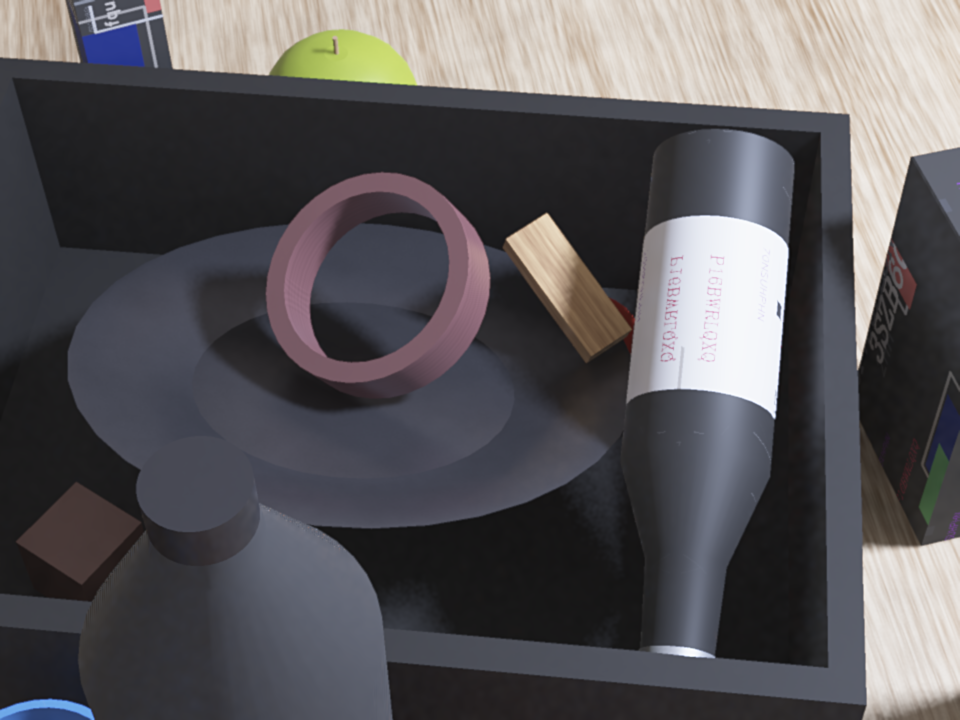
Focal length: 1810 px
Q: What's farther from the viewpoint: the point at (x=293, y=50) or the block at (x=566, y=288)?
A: The point at (x=293, y=50) sits farther back.
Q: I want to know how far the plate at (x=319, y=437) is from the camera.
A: Roughly 29.2 inches from the viewpoint.
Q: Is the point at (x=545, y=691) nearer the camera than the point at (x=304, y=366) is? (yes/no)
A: yes
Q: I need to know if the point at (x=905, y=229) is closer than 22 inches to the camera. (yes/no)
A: no
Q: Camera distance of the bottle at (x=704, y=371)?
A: That's 27.9 inches.
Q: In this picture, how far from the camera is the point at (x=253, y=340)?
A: The point at (x=253, y=340) sits about 31.5 inches away.
